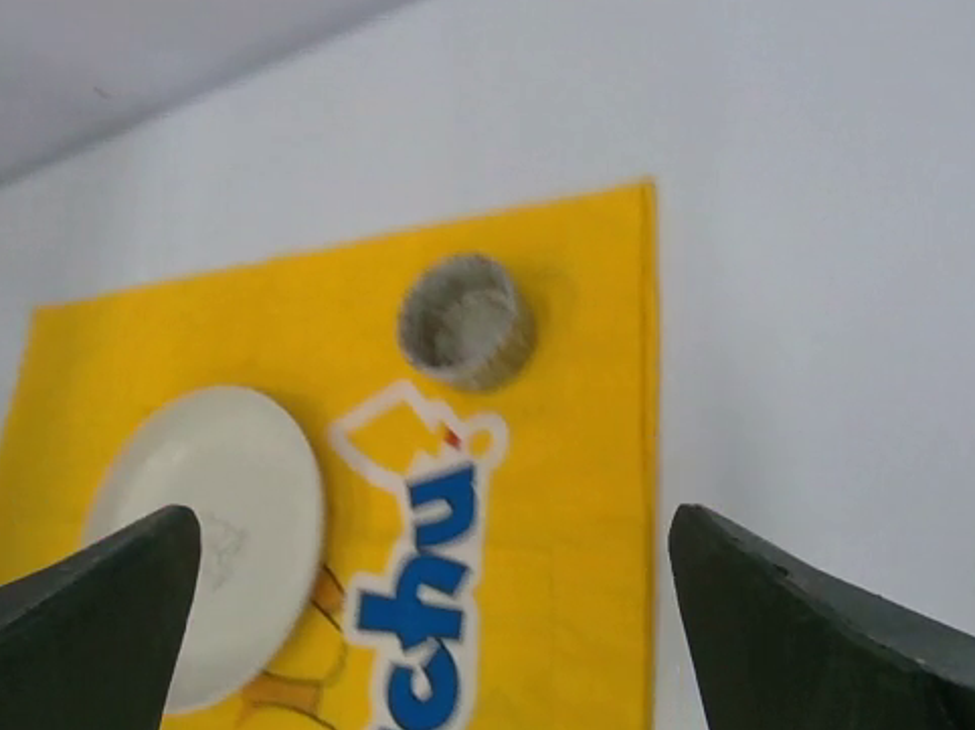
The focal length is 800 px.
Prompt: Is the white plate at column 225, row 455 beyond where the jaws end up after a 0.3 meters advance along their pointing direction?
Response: No

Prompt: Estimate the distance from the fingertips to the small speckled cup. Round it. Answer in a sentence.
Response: From the fingertips, the distance to the small speckled cup comes to 0.32 meters.

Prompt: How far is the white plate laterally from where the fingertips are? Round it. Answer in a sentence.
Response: Measured left/right from the fingertips, the white plate sits 0.14 meters to the left.

